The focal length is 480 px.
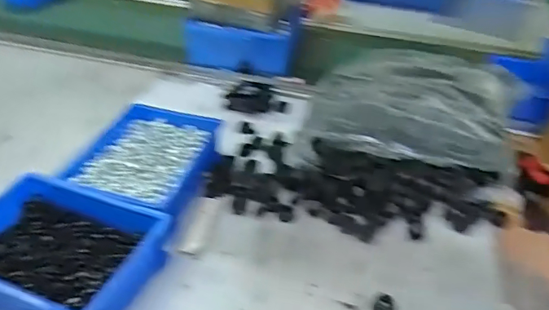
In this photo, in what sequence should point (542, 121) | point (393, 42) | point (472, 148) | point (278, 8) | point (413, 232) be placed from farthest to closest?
1. point (393, 42)
2. point (278, 8)
3. point (542, 121)
4. point (472, 148)
5. point (413, 232)

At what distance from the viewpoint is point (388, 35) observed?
1.115m

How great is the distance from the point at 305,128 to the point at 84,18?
0.838 m

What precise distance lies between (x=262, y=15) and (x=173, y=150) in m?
0.330

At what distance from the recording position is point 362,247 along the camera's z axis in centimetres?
56.9

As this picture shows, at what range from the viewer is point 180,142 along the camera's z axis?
67.4 centimetres

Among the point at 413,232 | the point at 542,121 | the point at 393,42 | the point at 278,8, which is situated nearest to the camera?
the point at 413,232

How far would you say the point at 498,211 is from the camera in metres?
0.608

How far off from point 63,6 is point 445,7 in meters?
0.969

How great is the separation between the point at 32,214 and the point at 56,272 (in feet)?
0.306

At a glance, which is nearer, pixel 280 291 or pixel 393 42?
pixel 280 291

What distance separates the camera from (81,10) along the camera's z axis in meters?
1.279

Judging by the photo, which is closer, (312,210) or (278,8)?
(312,210)

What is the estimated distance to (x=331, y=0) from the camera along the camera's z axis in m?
1.158

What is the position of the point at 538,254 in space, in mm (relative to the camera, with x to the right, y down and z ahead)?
(316, 119, 576)

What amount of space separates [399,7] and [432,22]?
0.086 m

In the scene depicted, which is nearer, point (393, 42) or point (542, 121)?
point (542, 121)

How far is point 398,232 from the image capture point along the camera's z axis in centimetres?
58.4

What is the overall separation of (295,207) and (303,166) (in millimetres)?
62

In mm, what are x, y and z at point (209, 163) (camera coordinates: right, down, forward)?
(-91, 12, 678)

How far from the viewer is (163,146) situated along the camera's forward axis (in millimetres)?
664

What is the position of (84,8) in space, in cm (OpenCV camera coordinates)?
(-50.6, -38.9, 128.0)

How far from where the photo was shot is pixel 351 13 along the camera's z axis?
1122 mm
